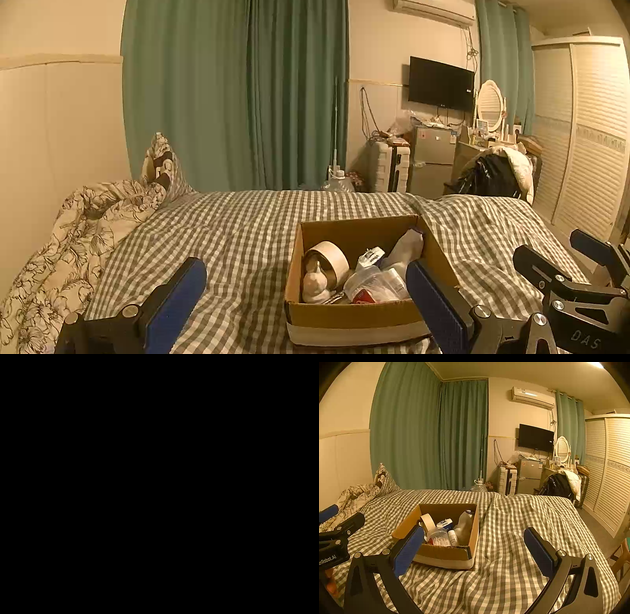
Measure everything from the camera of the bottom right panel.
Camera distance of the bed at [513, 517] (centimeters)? 43.6 cm
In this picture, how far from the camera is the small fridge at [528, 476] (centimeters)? 178.9 cm
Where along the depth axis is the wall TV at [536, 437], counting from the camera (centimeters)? 184.6 cm
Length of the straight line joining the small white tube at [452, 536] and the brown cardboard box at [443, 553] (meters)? 0.087 m
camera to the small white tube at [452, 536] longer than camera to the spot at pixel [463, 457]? No
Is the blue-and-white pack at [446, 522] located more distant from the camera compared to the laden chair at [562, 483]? No
